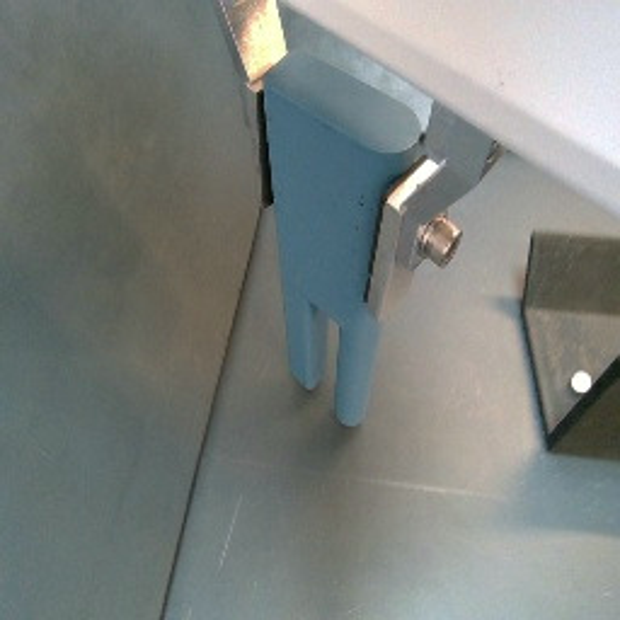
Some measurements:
Depth-wise, the surface at [500, 262] exceeds the surface at [270, 563] by 3.4 inches.
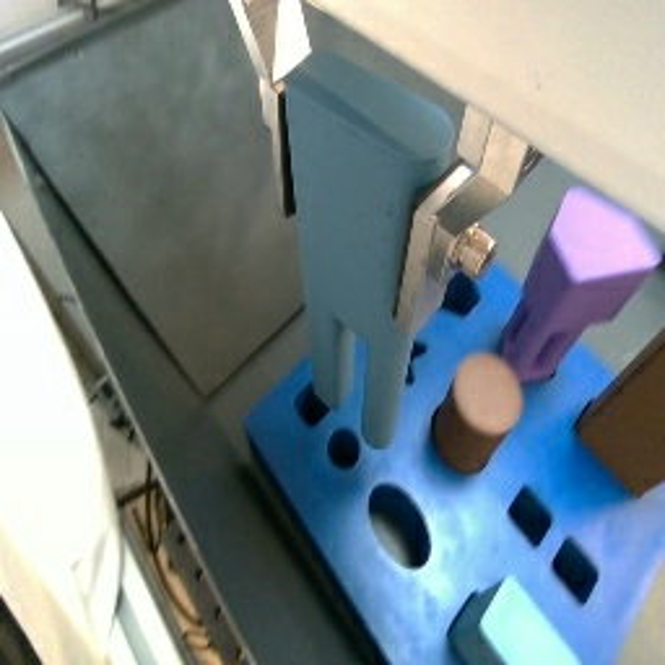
Depth-wise, the surface at [253, 338] exceeds the surface at [422, 377] by 2.3 inches.
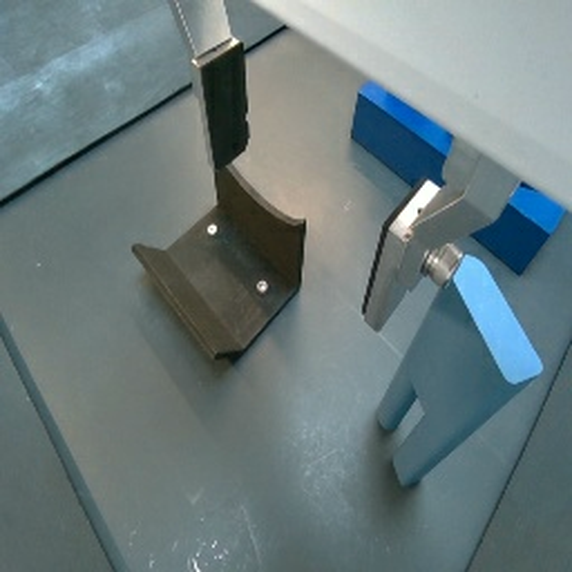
Depth-wise, the surface at [378, 405] exceeds the surface at [427, 378] by 3.5 inches.
